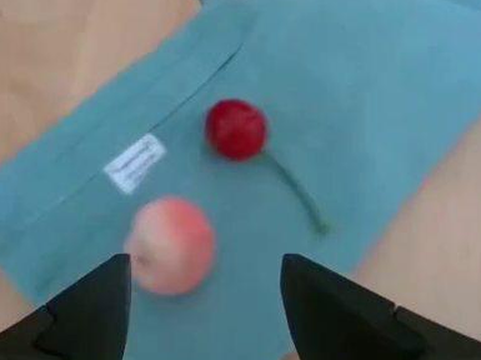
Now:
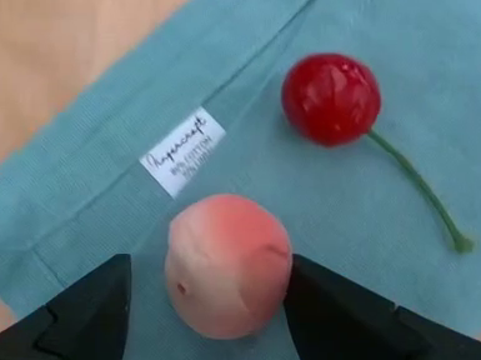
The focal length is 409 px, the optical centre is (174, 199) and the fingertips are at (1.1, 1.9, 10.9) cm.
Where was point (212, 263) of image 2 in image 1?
[164, 245]
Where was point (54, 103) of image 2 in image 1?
[40, 125]
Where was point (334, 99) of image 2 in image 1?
[237, 130]
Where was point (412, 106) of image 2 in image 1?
[292, 136]
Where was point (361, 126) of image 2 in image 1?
[256, 148]
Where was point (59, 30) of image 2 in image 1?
[46, 72]
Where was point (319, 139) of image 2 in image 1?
[229, 156]
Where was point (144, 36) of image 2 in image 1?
[109, 80]
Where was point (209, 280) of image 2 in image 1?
[162, 256]
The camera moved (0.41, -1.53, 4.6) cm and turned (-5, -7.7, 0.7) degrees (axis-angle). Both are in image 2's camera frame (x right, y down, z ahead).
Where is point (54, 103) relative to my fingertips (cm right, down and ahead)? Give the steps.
Match in image 1: (40, 125)
Lens distortion: small
Without the rotation = (40, 125) rotated by (5, 7.7, -0.7) degrees = (96, 92)
Disparity in x = 96 - 54 = 42 px
Pixels from centre = 96 - 174 = -78 px
Depth = (focal length · move right - pixels from centre · move ahead) / disparity = (409 · 0.41 - (-78) · 4.6) / 42 = (167.69 - (-358.8)) / 42 = 526.49 / 42 = 12.5 cm
Right of the camera = (x - centre x) · depth / focal length = (54 - 174) · 12.5 / 409 = -3.7 cm
Down from the camera = (y - centre y) · depth / focal length = (103 - 199) · 12.5 / 409 = -2.9 cm
From the fingertips = (right, down, depth) - fingertips = (-3.7, -2.9, 12.5) - (1.1, 1.9, 10.9) = (-4.8, -4.8, 1.6) cm
Between the fingers? no
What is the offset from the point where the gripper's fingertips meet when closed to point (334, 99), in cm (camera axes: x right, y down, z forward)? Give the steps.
Match in image 1: (237, 130)
Lens distortion: small
Without the rotation = (237, 130) rotated by (5, 7.7, -0.7) degrees = (296, 89)
Disparity in x = 296 - 334 = -38 px
Pixels from centre = 296 - 174 = 122 px
Depth = (focal length · move right - pixels from centre · move ahead) / disparity = (409 · 0.41 - 122 · 4.6) / (-38) = (167.69 - 561.2) / (-38) = -393.51 / (-38) = 10.4 cm
Right of the camera = (x - centre x) · depth / focal length = (334 - 174) · 10.4 / 409 = 4.1 cm
Down from the camera = (y - centre y) · depth / focal length = (99 - 199) · 10.4 / 409 = -2.5 cm
From the fingertips = (right, down, depth) - fingertips = (4.1, -2.5, 10.4) - (1.1, 1.9, 10.9) = (3.0, -4.4, -0.5) cm
Between the fingers? no
